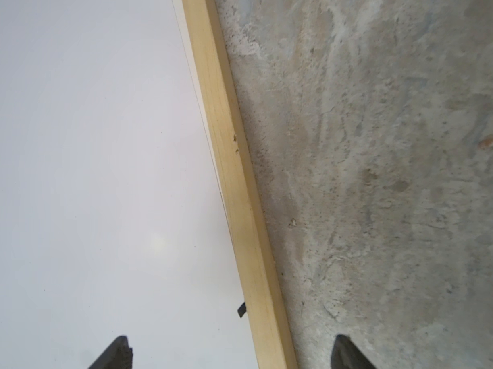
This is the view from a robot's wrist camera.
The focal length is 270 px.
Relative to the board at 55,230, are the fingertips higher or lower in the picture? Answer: lower
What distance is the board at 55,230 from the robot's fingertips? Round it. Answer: 21 cm
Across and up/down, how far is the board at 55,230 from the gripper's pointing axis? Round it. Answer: 15 cm left, 4 cm down
